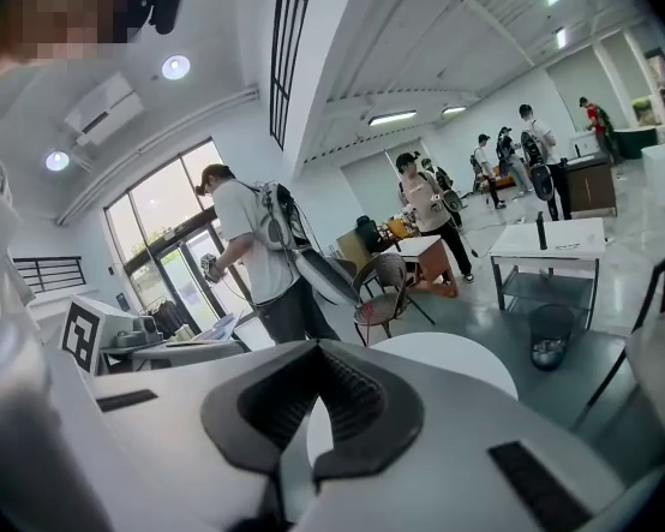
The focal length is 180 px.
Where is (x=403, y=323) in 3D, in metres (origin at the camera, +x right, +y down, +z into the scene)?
(0.663, 0.539, 1.606)

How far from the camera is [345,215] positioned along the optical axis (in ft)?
14.027

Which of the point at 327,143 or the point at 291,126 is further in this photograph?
the point at 327,143

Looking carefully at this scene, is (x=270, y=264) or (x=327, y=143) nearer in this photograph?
(x=270, y=264)

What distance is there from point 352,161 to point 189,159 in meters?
4.312

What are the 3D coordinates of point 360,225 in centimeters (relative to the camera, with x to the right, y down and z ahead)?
(68.4, -97.7, 425.7)

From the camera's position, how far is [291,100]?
1949 mm

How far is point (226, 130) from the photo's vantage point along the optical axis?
3.318 meters

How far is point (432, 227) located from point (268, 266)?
188.8cm

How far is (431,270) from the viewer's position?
5.751ft

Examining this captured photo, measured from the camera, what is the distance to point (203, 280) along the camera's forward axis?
12.515ft

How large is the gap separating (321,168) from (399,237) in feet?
8.152

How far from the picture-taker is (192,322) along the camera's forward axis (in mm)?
3752

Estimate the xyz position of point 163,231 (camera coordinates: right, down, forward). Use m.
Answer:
(-4.118, -0.790, 3.345)

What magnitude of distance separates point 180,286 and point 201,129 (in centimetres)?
399.7

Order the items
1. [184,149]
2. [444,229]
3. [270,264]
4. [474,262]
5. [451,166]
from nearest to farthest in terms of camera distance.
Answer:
[270,264], [444,229], [474,262], [184,149], [451,166]

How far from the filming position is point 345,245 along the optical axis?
412.6 cm

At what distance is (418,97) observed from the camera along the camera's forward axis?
8.859 feet

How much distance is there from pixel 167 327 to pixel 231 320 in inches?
139.07

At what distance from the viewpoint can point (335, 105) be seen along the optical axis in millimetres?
2026

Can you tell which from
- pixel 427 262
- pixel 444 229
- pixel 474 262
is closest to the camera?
pixel 427 262

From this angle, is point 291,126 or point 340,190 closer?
point 291,126

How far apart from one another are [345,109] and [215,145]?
10.991 ft
